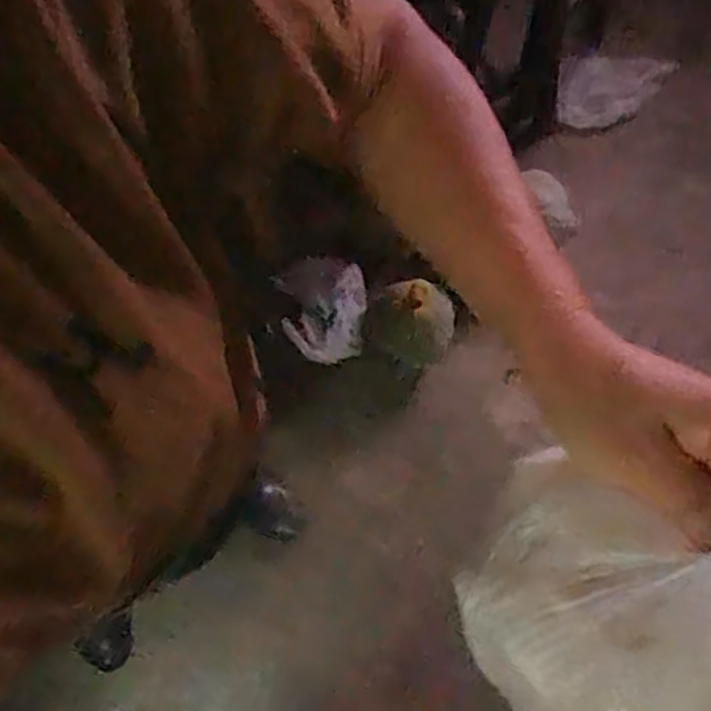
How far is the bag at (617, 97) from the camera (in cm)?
163.2
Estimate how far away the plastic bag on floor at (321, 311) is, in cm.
137.3
